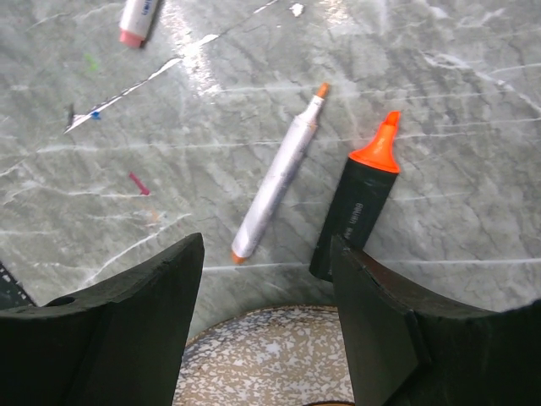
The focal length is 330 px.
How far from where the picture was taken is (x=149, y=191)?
201mm

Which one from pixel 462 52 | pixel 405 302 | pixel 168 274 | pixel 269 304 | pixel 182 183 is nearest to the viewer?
pixel 405 302

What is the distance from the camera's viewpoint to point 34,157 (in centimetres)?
20.3

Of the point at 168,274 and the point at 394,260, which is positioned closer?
the point at 168,274

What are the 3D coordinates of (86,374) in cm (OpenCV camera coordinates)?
(-3.7, 3.3, 6.3)

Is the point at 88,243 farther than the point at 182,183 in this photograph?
Yes

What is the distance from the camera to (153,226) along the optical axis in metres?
0.21

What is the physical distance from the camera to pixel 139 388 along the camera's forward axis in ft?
0.28

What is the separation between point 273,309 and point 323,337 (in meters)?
0.04

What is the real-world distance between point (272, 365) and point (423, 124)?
0.587 ft

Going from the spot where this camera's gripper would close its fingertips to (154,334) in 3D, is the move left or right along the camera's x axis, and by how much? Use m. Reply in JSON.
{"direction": "left", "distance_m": 0.029}

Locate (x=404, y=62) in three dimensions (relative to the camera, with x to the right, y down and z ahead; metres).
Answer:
(0.062, -0.068, 0.161)

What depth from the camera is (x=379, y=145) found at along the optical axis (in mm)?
164

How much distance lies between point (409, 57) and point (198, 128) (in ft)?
0.38

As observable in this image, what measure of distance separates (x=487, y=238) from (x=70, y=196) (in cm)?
25.2

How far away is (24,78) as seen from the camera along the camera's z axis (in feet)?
0.61

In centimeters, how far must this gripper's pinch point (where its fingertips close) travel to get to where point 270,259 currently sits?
6.0

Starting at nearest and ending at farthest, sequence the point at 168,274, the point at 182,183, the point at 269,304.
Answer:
the point at 168,274 → the point at 182,183 → the point at 269,304

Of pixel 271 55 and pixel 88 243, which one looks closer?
pixel 271 55

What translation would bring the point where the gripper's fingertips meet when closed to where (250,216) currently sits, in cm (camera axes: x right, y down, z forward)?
(-1.0, -1.0, 4.0)

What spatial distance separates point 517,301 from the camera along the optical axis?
7.76 inches

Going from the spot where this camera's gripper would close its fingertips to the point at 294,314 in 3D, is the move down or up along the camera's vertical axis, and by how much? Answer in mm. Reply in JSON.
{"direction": "down", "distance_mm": 49}

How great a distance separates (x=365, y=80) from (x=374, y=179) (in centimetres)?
5.0

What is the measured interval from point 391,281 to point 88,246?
0.670 ft

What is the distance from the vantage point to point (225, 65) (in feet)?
0.56

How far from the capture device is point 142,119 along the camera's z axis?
186mm

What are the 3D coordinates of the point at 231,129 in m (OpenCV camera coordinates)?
(-0.025, -0.039, 0.182)
